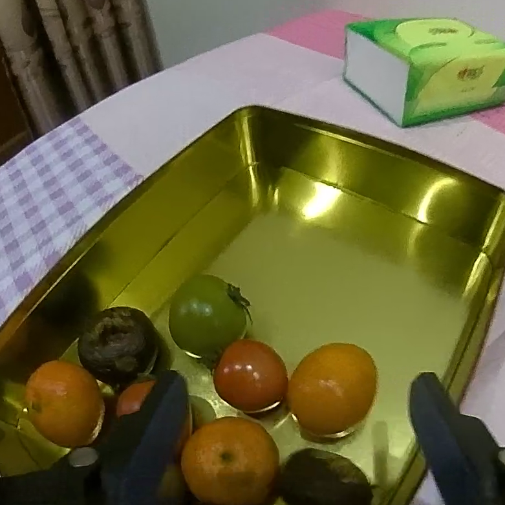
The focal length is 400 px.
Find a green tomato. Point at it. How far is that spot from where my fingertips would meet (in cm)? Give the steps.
Where the fingertips would meet: pixel (299, 384), depth ≈ 12.9 cm
Green tomato: pixel (206, 308), depth ≈ 16.7 cm
Forward = object depth - fingertip depth = 16.7 - 12.9 = 3.8 cm
Right of the fingertips ≈ -3.9 cm
Down from the fingertips ≈ -2.2 cm
Total distance = √(forward² + right² + down²) = √(3.8² + (-3.9)² + (-2.2)²) = 5.9 cm
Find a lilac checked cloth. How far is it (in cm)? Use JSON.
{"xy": [59, 185], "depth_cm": 28.0}
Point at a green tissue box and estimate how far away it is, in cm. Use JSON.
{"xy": [418, 69], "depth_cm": 25.3}
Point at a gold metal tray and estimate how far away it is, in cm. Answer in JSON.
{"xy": [346, 235], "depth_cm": 22.6}
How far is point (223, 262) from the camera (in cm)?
22.0
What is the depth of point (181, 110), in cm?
32.8
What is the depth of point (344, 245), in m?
0.22
